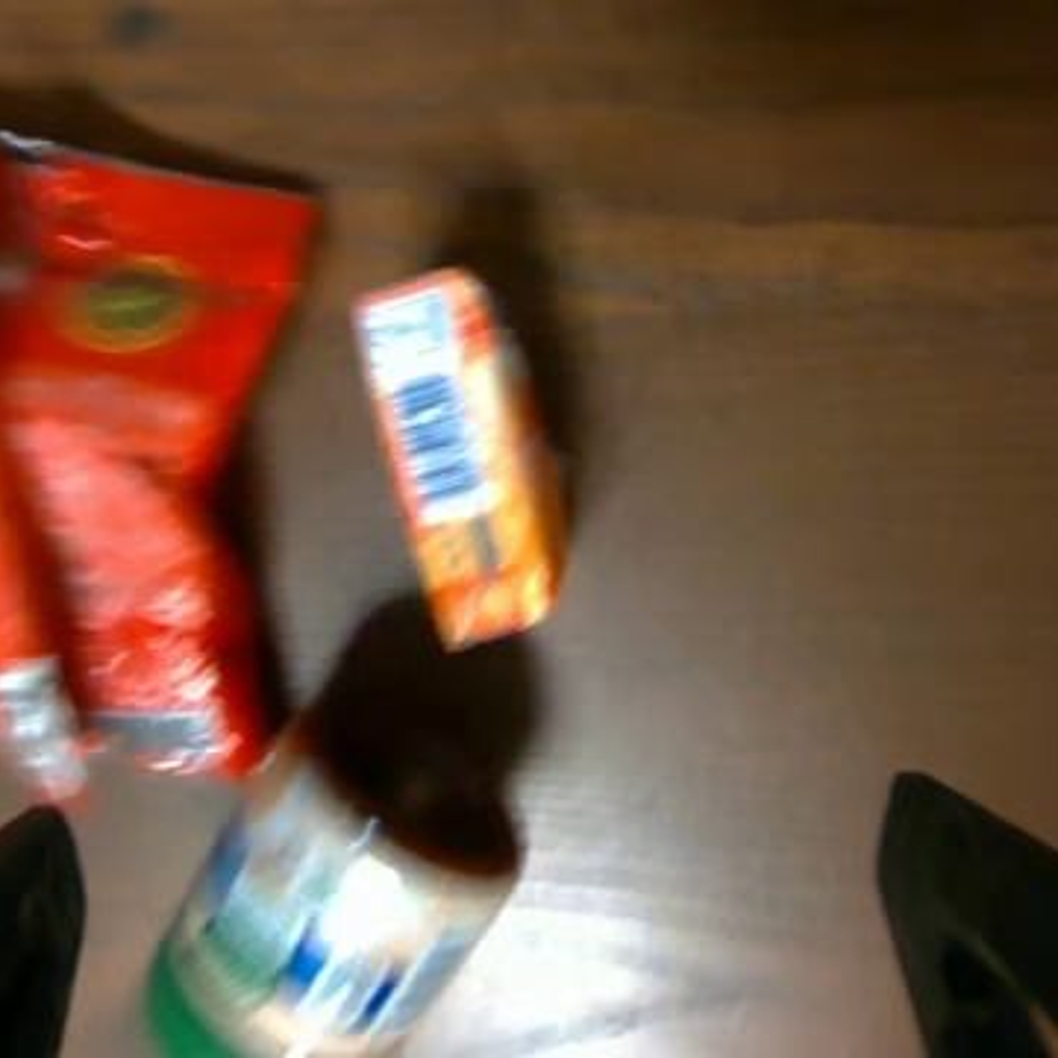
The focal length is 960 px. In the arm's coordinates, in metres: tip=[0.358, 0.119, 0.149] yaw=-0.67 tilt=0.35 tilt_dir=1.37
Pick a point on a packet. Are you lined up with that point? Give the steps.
Packet: at (448, 380)
Going straight down, the gripper lands at: (557, 591)
Offset right in the picture ≈ -0.019 m
Offset up in the picture ≈ 0.053 m
Picture right, in the arm's axes = (cos(yaw), sin(yaw)) = (cos(-0.67), sin(-0.67)) = (0.784, -0.621)
Picture up, in the arm's axes = (-sin(yaw), cos(yaw)) = (0.621, 0.784)
Move = offset right × picture right + offset up × picture up = -0.019 × (0.784, -0.621) + 0.053 × (0.621, 0.784) = (0.018, 0.053) m
Target = tip + move = (0.358, 0.119) + (0.018, 0.053) = (0.376, 0.172) m
Distance to move = √(0.018² + 0.053²) = 0.056 m
Lined up (within 0.02 m)? 0.056 ≥ 0.02, so no
